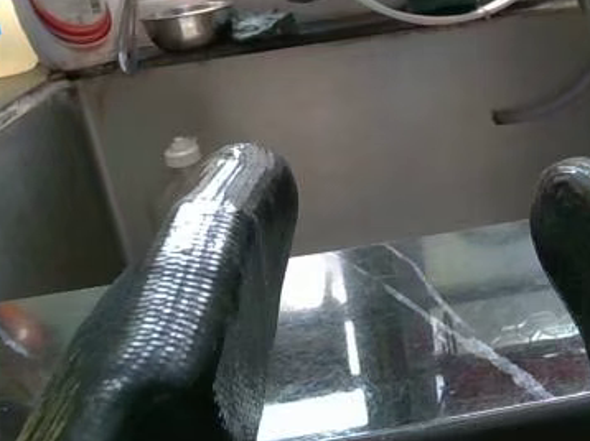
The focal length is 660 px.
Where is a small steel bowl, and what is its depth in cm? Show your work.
Location: (185, 28)
Edges: (151, 36), (229, 17)
Span in the image = sqrt((229 - 151)**2 + (36 - 17)**2) = 80 px
Physical span ~ 7.1 cm
Distance = focal length * physical span / span in the image = 660 * 7.1 / 80 = 58.6 cm
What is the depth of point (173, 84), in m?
0.587
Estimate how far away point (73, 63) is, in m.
0.571
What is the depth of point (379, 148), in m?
0.624
